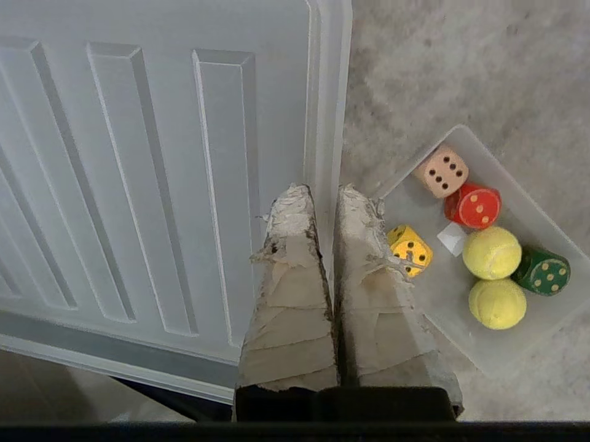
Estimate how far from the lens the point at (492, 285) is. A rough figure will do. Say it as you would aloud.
Nineteen inches
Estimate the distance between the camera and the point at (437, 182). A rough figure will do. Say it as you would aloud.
Eighteen inches
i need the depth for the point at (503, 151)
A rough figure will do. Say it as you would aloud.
Nineteen inches
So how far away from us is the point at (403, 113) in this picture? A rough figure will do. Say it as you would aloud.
Nineteen inches
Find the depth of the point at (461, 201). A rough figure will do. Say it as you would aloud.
Eighteen inches
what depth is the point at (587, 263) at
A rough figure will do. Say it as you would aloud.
Seventeen inches
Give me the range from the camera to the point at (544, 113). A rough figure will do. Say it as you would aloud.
Nineteen inches
